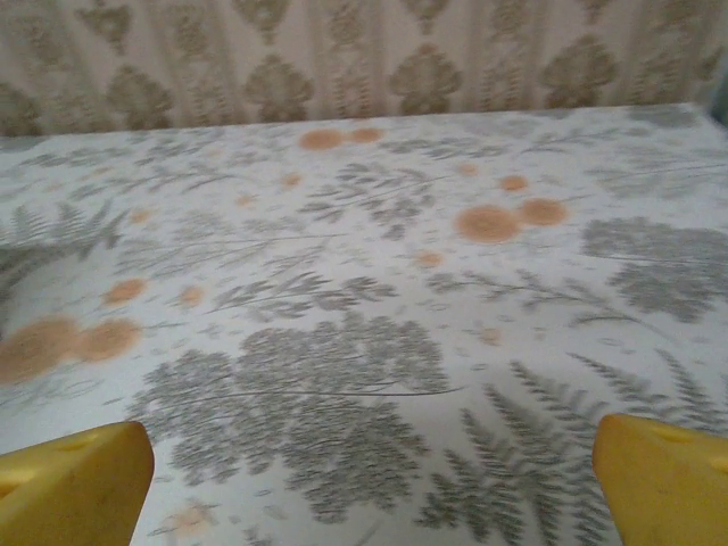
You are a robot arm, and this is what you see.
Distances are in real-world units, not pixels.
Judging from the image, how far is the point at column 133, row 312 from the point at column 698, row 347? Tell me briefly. Around 30.6 cm, point to point.
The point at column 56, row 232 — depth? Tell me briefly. It's about 32.7 cm away.
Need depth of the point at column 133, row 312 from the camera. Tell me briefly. Around 26.2 cm.
